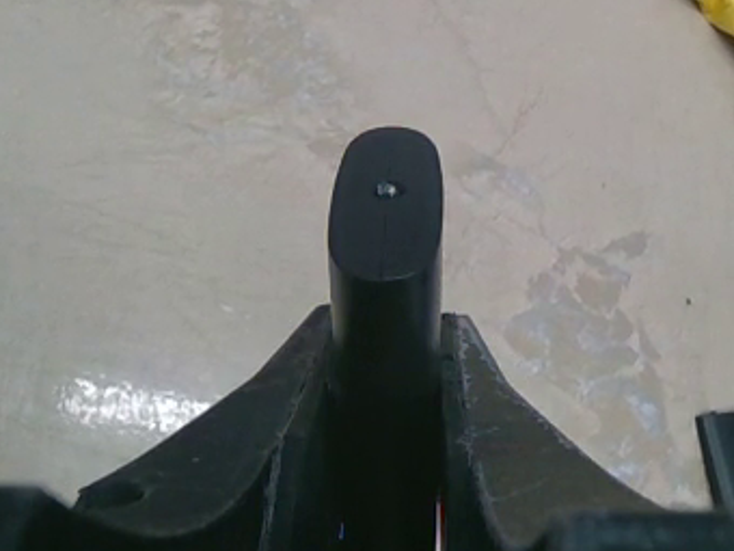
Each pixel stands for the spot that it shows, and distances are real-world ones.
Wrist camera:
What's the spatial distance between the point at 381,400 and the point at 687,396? Around 37.8 centimetres.
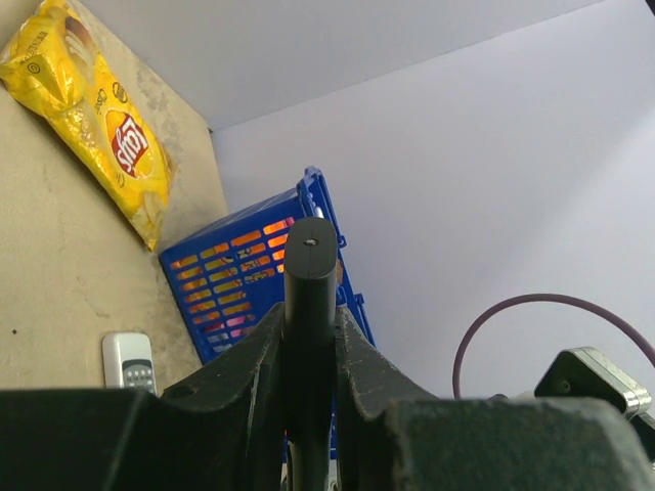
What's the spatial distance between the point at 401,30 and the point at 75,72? Around 56.4 centimetres.
